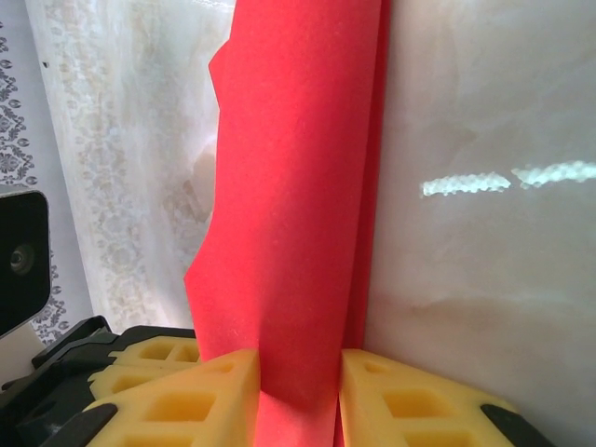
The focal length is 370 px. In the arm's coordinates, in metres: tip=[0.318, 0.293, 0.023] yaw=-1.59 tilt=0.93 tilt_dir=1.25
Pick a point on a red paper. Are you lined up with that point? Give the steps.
Red paper: at (270, 284)
Going straight down, the gripper lands at: (300, 365)
Error right in the picture ~ -0.008 m
Error up in the picture ~ 0.021 m
Picture right, in the arm's axes = (cos(yaw), sin(yaw)) = (cos(-1.59), sin(-1.59)) = (-0.019, -1.000)
Picture up, in the arm's axes = (-sin(yaw), cos(yaw)) = (1.000, -0.019)
Move = error right * picture right + error up * picture up = -0.008 * (-0.019, -1.000) + 0.021 * (1.000, -0.019) = (0.021, 0.008) m
Goal = tip + move = (0.318, 0.293) + (0.021, 0.008) = (0.339, 0.301) m
Distance to move = sqrt(0.021**2 + 0.008**2) = 0.022 m
Lined up (within 0.02 m)? 0.022 >= 0.02, so no
